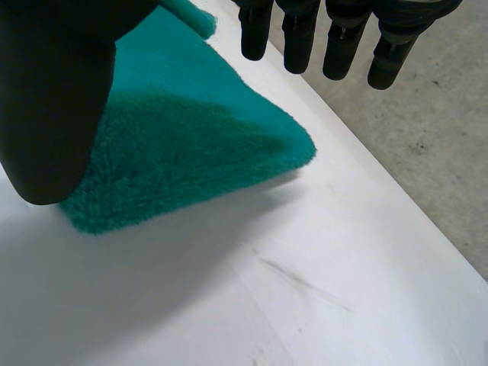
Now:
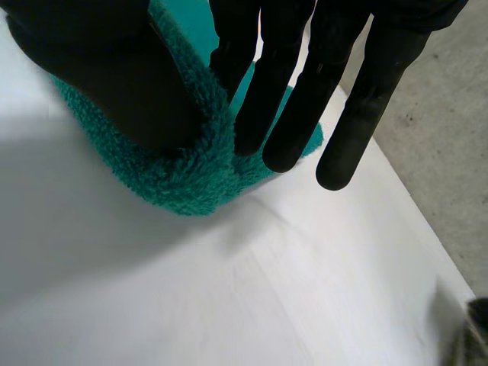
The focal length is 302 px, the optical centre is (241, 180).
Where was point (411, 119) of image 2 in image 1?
[422, 147]
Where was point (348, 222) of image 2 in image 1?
[376, 270]
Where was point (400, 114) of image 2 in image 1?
[410, 143]
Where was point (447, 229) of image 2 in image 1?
[485, 259]
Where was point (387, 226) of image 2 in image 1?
[420, 267]
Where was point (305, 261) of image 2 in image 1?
[337, 330]
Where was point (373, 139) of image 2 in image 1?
[385, 170]
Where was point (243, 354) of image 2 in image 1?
out of view
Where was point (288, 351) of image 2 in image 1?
out of view
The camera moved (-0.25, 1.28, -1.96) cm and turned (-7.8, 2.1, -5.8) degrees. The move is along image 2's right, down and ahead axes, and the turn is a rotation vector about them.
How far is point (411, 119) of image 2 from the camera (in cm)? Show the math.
Match in image 1: (422, 147)
Lens distortion: small
With the camera's turn undone = (422, 147) rotated by (7.8, -2.1, 5.8) degrees = (415, 124)
Parallax in y = 124 − 119 = 5 px, too small to triangulate
Depth by eye ≈ 59.2 cm
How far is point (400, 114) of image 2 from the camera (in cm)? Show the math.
Match in image 1: (410, 143)
Lens distortion: small
With the camera's turn undone = (410, 143) rotated by (7.8, -2.1, 5.8) degrees = (404, 119)
Parallax in y = 119 − 114 = 5 px, too small to triangulate
Depth by eye ≈ 60.0 cm
